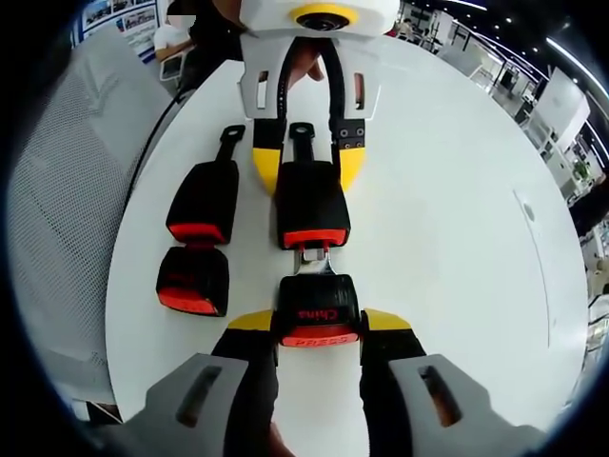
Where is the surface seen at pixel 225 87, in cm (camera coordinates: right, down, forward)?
(-16.0, -26.0, 27.9)

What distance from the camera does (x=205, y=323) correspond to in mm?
119

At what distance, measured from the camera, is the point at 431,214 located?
0.18 m

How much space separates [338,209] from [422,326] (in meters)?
0.12

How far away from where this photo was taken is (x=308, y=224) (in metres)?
0.13

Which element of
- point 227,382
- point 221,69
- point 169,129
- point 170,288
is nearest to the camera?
point 227,382

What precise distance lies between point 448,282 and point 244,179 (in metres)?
0.21

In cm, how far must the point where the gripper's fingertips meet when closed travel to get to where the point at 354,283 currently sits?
3.9

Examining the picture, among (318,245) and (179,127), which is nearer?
(318,245)

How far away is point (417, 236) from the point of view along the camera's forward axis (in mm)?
164

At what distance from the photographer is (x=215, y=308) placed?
0.11 metres

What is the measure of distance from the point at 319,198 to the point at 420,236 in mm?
100

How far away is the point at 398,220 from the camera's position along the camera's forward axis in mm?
170

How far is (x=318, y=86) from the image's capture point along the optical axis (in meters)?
0.27

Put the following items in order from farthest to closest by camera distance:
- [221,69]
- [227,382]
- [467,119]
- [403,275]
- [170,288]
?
1. [221,69]
2. [467,119]
3. [403,275]
4. [170,288]
5. [227,382]

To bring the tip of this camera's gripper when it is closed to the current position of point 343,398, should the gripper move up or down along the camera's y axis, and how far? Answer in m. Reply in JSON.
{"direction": "down", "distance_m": 0.057}

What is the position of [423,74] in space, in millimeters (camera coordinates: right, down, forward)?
(324, -442, 383)

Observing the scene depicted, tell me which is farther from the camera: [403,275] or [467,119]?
[467,119]

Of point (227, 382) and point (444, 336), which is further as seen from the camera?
point (444, 336)

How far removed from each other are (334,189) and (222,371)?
5.19 inches

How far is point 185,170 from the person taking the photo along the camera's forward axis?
7.18 inches

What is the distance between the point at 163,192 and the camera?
16.8cm

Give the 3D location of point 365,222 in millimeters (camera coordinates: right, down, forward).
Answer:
(46, -5, 166)

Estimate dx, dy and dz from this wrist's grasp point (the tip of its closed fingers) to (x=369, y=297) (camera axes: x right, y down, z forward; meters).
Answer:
(0.039, -0.011, 0.012)

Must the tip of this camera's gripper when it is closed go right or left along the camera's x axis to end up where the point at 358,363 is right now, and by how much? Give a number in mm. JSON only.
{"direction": "right", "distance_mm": 29}

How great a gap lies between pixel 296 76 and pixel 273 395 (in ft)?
0.69

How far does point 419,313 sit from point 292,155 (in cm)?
18.4
